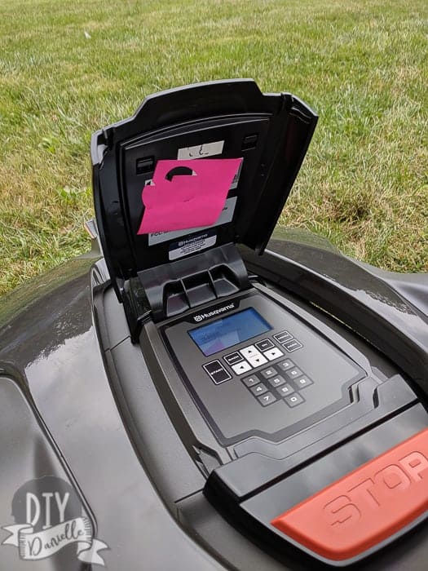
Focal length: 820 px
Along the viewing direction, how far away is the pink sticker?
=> 26.3 inches
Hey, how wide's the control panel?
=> 5.9 inches
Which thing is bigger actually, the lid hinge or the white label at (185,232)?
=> The lid hinge
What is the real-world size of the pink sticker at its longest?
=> 4.1 inches
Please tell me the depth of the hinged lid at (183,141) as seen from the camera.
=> 24.6 inches
